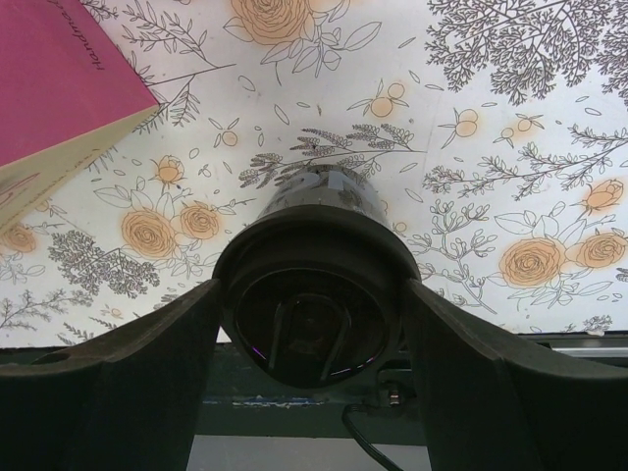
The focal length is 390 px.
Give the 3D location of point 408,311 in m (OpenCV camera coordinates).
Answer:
(0.034, 0.026, 0.139)

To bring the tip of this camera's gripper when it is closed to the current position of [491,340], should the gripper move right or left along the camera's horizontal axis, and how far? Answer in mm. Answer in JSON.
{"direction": "right", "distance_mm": 42}

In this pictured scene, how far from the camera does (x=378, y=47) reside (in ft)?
0.64

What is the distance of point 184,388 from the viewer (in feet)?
0.36

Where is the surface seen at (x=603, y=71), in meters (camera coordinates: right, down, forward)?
(0.143, -0.083, 0.189)

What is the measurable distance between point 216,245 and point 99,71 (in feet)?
0.41

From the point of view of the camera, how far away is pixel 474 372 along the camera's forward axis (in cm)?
8.3

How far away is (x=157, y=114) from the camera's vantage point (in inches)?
8.85

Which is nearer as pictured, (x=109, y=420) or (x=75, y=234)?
(x=109, y=420)

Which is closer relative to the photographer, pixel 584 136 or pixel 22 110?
pixel 22 110

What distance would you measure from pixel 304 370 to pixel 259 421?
25.4 centimetres

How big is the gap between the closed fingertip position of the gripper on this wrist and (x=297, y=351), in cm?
2.7

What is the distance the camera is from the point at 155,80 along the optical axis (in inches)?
8.44

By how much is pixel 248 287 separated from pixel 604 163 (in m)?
0.21

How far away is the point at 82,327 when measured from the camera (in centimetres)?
33.2

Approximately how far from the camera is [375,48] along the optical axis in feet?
0.64

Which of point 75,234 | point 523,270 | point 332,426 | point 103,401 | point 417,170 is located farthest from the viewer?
point 332,426

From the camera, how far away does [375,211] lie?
0.18m

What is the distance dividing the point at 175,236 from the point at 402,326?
18.2 centimetres

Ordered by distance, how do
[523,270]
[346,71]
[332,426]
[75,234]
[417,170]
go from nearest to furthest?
[346,71] < [417,170] < [523,270] < [75,234] < [332,426]

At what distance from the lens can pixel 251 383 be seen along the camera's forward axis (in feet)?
1.15

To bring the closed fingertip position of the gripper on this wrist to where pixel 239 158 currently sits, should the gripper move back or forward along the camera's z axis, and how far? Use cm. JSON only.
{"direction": "forward", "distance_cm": 8.5}

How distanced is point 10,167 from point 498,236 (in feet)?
0.82

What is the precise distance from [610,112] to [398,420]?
0.949 ft

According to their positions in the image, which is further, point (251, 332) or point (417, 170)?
point (417, 170)

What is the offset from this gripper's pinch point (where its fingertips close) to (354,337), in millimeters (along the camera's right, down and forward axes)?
(17, 19, 2)

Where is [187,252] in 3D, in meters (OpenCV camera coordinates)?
(-0.091, 0.009, 0.276)
